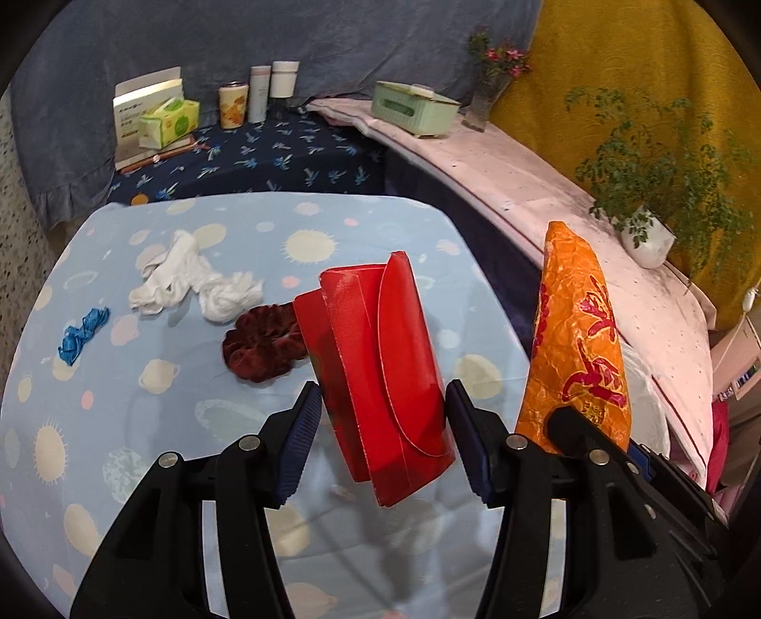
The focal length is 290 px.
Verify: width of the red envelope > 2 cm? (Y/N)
Y
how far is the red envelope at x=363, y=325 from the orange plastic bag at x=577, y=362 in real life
Around 9.4 cm
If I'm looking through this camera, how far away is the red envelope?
Around 9.4 cm
